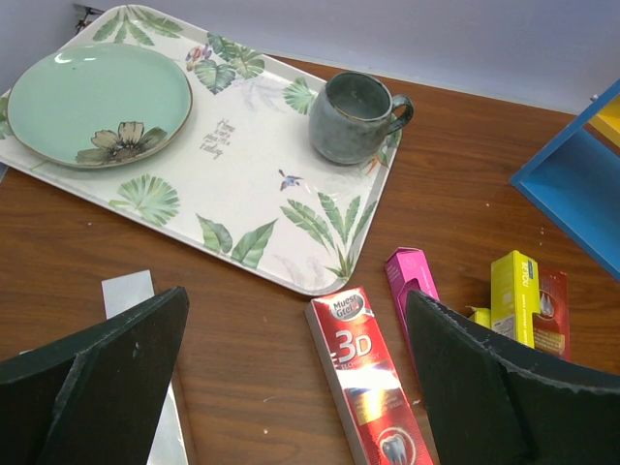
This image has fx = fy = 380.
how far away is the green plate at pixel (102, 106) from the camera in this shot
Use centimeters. 44.9 centimeters.
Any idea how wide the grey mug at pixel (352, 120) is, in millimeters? 109 millimeters.
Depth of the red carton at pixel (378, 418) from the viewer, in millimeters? 326 millimeters.
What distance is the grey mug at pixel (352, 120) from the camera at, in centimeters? 41.2 centimeters.
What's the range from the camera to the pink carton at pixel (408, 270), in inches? 15.8 inches.
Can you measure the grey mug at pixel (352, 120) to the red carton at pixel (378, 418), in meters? 0.298 meters.
